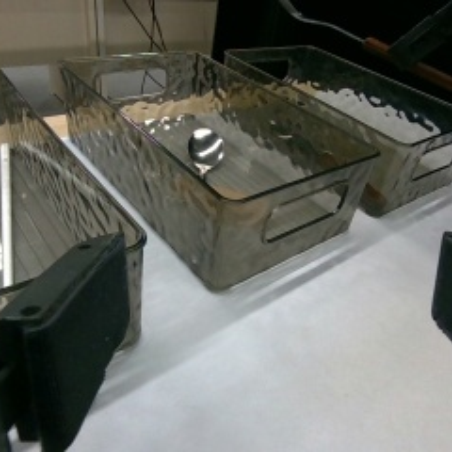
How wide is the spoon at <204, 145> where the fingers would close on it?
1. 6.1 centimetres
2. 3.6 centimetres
2

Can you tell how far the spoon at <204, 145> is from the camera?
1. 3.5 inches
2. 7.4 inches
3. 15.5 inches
3

